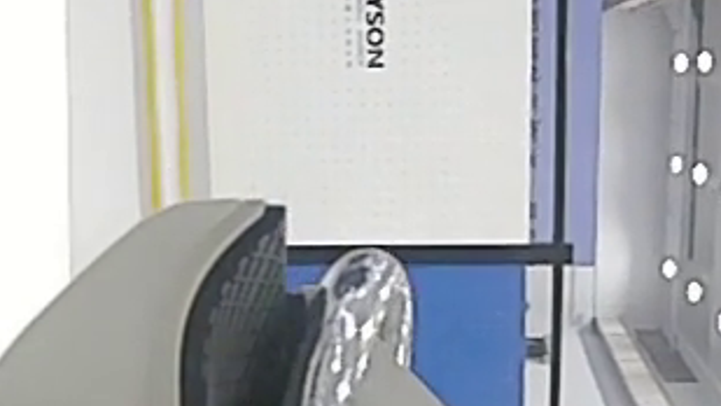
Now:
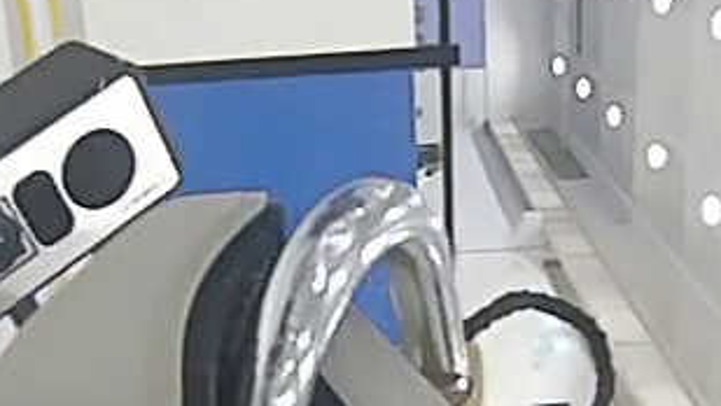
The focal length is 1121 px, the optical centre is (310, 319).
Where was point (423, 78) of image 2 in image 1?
[535, 273]
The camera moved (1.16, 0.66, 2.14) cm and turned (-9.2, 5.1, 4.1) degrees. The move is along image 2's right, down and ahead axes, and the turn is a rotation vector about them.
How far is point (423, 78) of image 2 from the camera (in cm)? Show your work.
In image 1: (535, 273)
Lens distortion: small
Corrected for the turn = (535, 273) rotated by (9.2, -5.1, -4.1) degrees = (426, 79)
Disparity in x = 426 − 423 = 3 px, too small to triangulate
Depth by eye ≈ 327.4 cm
